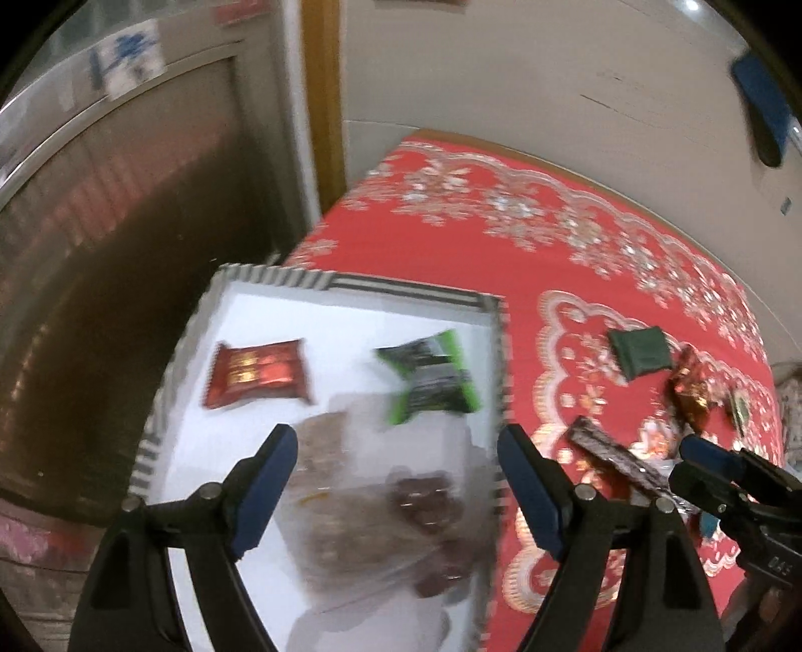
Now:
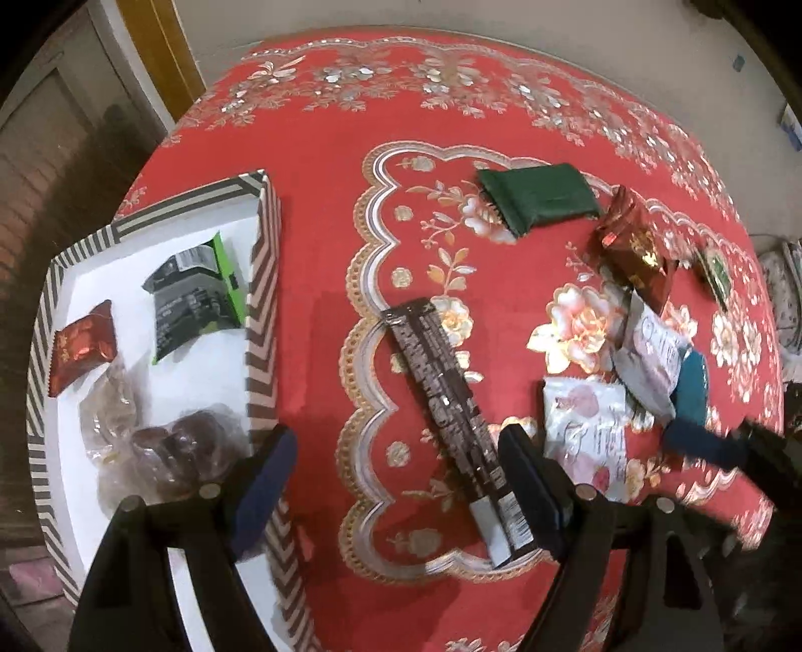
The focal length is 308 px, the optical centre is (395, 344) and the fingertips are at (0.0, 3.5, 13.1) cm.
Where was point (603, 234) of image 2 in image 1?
[675, 384]
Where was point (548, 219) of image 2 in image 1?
[645, 371]
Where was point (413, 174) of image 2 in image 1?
[571, 323]
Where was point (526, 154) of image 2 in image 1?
[633, 315]
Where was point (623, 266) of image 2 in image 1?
[684, 406]
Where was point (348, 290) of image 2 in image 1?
[534, 402]
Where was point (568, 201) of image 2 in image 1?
[657, 359]
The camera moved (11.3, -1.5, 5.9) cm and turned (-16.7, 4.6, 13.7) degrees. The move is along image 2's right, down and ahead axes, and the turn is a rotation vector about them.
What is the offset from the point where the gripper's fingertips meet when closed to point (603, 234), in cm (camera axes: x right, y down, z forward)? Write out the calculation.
Match in image 1: (675, 384)
Lens distortion: too large to triangulate
Depth ~ 15.7 cm
Right of the camera ~ 13.5 cm
Down from the camera ~ -7.1 cm
Offset = (right, down, depth) - fingertips = (13.5, -7.1, 15.7) - (0.0, 3.5, 13.1) = (13.5, -10.6, 2.6) cm
Would closing now pinch that exact spot? no
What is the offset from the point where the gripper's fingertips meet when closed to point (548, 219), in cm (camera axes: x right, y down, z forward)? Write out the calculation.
Match in image 1: (645, 371)
Lens distortion: too large to triangulate
Depth ~ 17.0 cm
Right of the camera ~ 9.9 cm
Down from the camera ~ -8.1 cm
Offset = (right, down, depth) - fingertips = (9.9, -8.1, 17.0) - (0.0, 3.5, 13.1) = (9.9, -11.6, 3.9) cm
Would closing now pinch that exact spot? no
